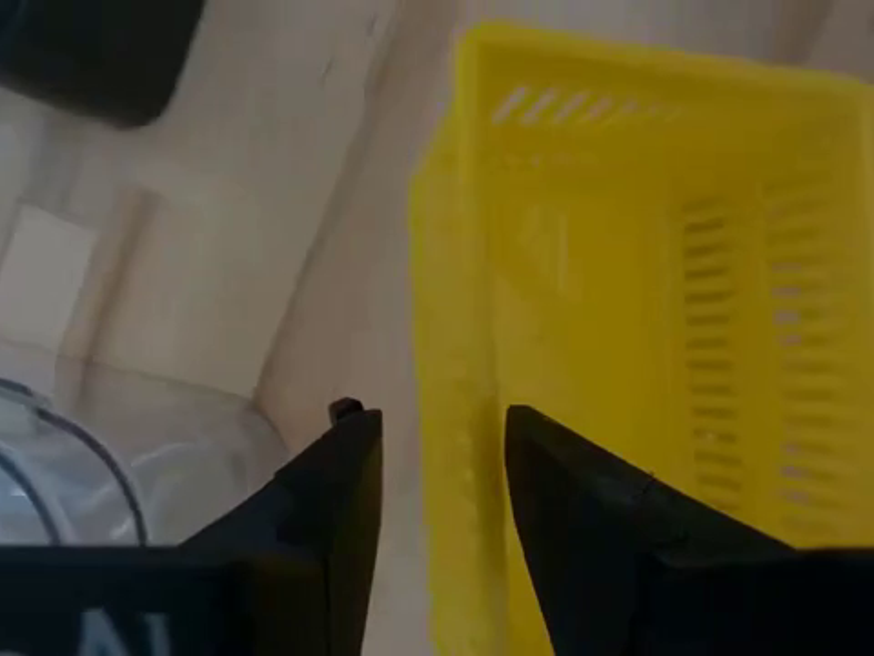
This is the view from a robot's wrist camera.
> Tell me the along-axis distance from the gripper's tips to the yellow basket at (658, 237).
0.106m.
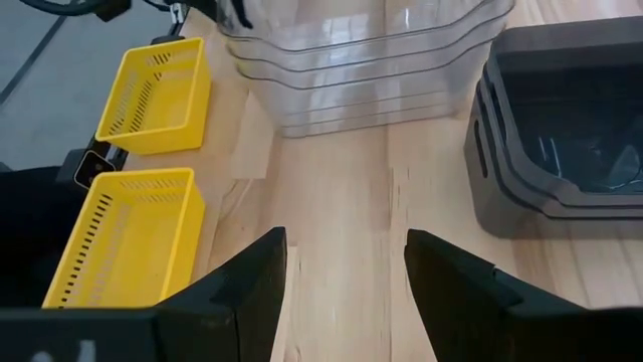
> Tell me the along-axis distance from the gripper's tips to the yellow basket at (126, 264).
0.192m.
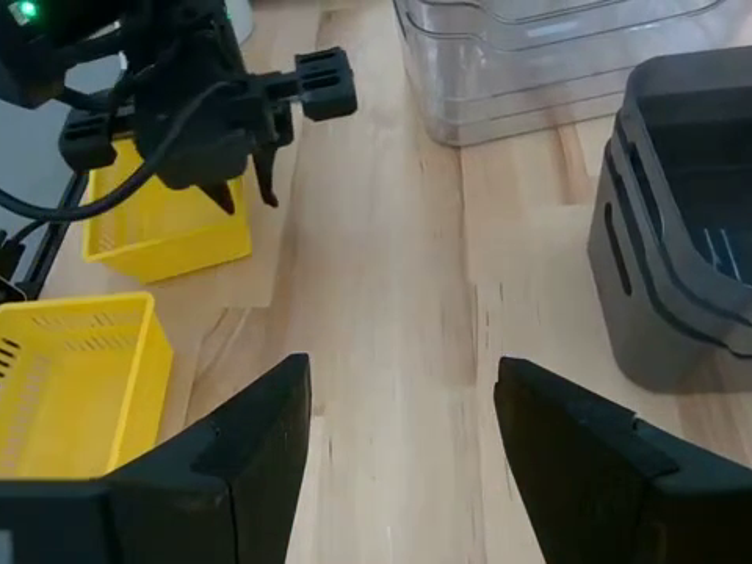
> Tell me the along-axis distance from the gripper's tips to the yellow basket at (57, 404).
0.192m.
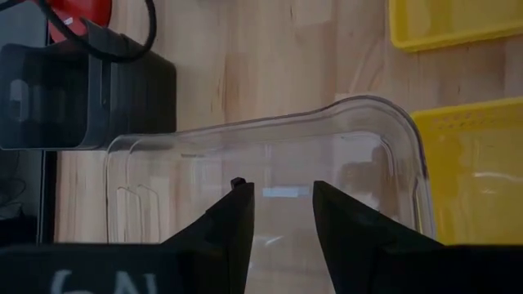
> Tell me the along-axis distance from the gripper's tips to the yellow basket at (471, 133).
0.133m.
